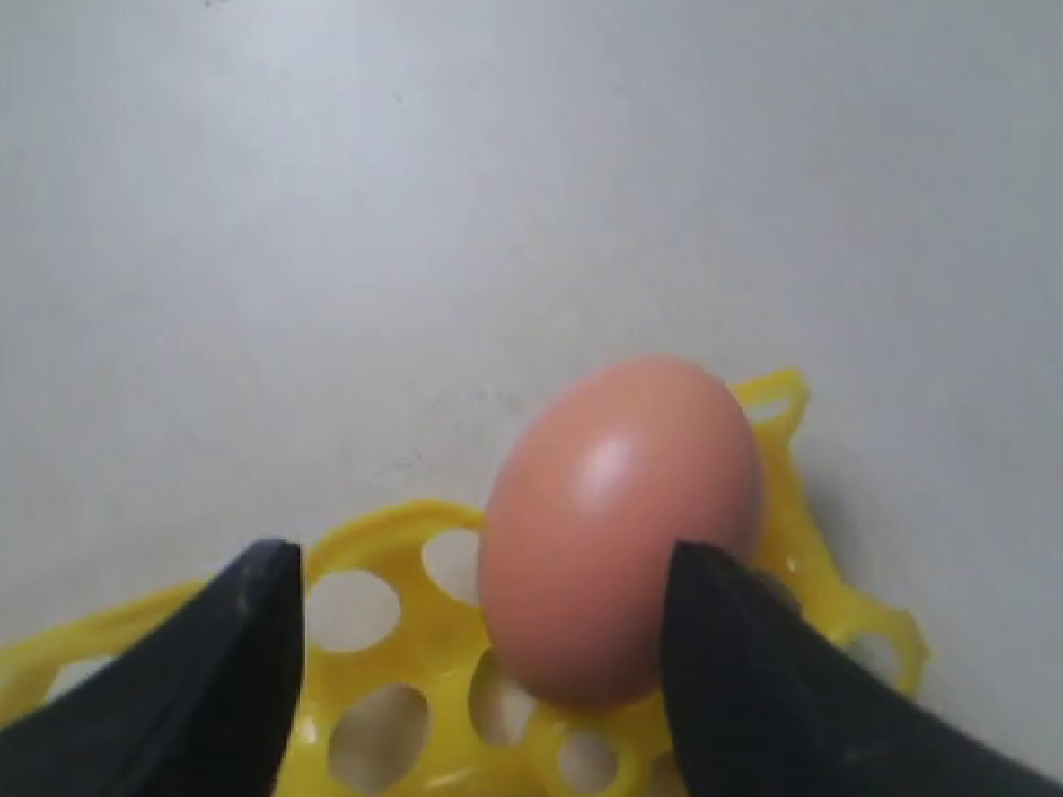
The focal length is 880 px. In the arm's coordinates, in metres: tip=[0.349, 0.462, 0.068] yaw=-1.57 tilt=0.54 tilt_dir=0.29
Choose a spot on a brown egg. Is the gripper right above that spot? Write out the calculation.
Brown egg: at (636, 464)
Where the gripper would land: (502, 595)
Gap right in the image: about 0.020 m
Gap up in the image: about 0.020 m
Image right, in the arm's axes = (cos(yaw), sin(yaw)) = (cos(-1.57), sin(-1.57)) = (0.001, -1.000)
Image up, in the arm's axes = (-sin(yaw), cos(yaw)) = (1.000, 0.001)
Move = gap right * image right + gap up * image up = 0.020 * (0.001, -1.000) + 0.020 * (1.000, 0.001) = (0.020, -0.020) m
New position = tip + move = (0.349, 0.462) + (0.020, -0.020) = (0.369, 0.442) m
Length of the move = sqrt(0.020^2 + (-0.020)^2) = 0.028 m
Lined up (within 0.02 m)? 0.028 >= 0.02, so no
